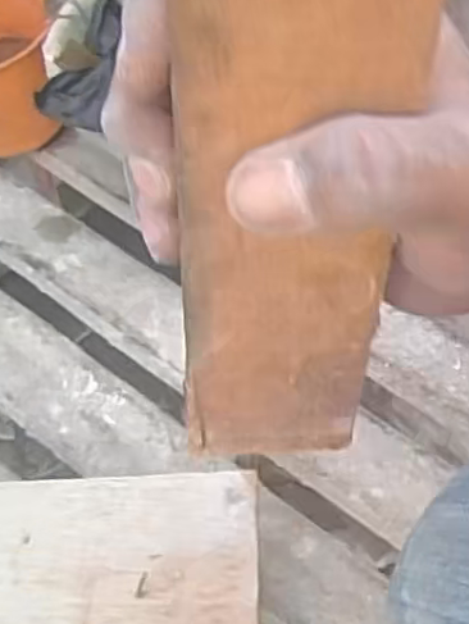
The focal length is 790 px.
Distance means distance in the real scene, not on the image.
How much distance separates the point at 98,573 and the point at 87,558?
0.47 inches

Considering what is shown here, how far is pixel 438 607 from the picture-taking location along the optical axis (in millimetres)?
163

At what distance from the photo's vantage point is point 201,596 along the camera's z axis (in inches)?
17.62

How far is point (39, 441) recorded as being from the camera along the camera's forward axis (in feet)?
2.102

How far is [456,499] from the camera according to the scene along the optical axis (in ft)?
0.585

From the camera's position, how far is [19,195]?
2.482 ft

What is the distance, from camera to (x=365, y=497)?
0.579 meters

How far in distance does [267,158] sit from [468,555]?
0.309 feet

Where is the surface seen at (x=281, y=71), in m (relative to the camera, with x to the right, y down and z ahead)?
(0.010, -0.050, 0.161)

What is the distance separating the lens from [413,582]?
17.5cm

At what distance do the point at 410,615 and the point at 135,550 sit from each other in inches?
12.72

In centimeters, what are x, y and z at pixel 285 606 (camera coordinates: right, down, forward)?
(3.5, 20.0, 54.8)

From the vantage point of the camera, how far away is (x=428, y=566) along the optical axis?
172 mm

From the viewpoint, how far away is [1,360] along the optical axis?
67.9 cm

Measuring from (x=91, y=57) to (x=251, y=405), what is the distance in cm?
45.2

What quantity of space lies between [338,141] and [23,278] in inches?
23.29

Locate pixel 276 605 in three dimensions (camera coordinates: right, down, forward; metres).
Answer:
(0.029, 0.199, 0.549)

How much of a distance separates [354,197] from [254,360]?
0.298ft
